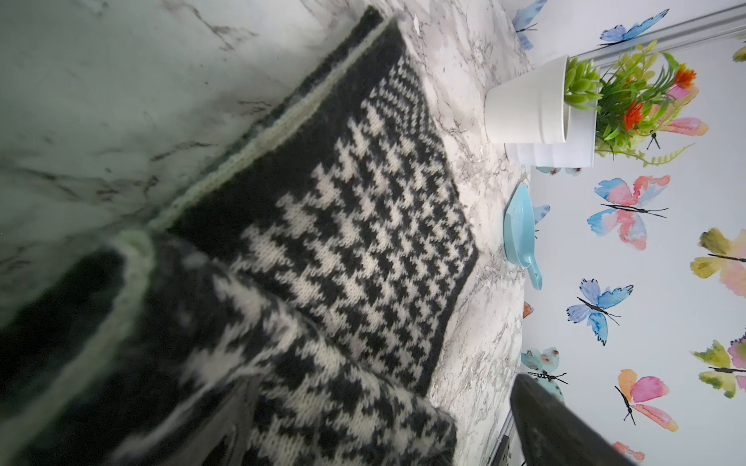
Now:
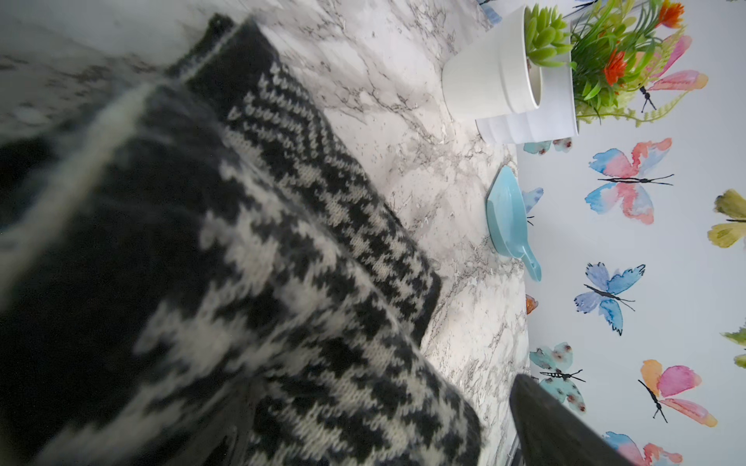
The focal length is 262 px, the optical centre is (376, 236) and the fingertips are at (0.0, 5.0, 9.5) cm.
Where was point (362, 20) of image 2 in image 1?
[438, 58]
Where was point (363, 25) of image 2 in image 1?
[438, 62]
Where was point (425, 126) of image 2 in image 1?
[469, 146]
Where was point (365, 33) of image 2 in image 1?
[439, 68]
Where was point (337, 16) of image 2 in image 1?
[423, 56]
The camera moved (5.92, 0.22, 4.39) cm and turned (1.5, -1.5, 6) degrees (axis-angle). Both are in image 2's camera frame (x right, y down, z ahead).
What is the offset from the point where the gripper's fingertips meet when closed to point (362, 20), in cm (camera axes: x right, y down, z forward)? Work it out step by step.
Match in image 1: (438, 58)
Lens distortion: small
With the camera's turn undone = (438, 58) rotated by (-1.5, 1.5, -6) degrees = (426, 61)
Disparity in x = 426 − 362 = 64 px
Pixels from centre = 426 − 376 = 50 px
Depth = (focal length × move right − pixels from centre × move ahead) ÷ disparity = (262 × 5.92 − 50 × 4.39) ÷ 64 = (1551.04 − 219.5) ÷ 64 = 1331.54 ÷ 64 = 20.8 cm
Right of the camera ≈ -1.1 cm
Down from the camera ≈ -16.2 cm
Offset = (right, down, depth) − fingertips = (-1.1, -16.2, 20.8) − (0.0, 5.0, 9.5) = (-1.1, -21.2, 11.3) cm
Between the fingers? no
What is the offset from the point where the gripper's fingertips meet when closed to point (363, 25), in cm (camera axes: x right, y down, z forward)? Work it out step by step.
Match in image 1: (438, 62)
Lens distortion: small
With the camera's turn undone = (438, 62) rotated by (-1.5, 1.5, -6) degrees = (426, 65)
Disparity in x = 426 − 363 = 63 px
Pixels from centre = 426 − 376 = 50 px
Depth = (focal length × move right − pixels from centre × move ahead) ÷ disparity = (262 × 5.92 − 50 × 4.39) ÷ 63 = (1551.04 − 219.5) ÷ 63 = 1331.54 ÷ 63 = 21.1 cm
Right of the camera ≈ -1.0 cm
Down from the camera ≈ -16.0 cm
Offset = (right, down, depth) − fingertips = (-1.0, -16.0, 21.1) − (0.0, 5.0, 9.5) = (-1.0, -21.0, 11.6) cm
Between the fingers? no
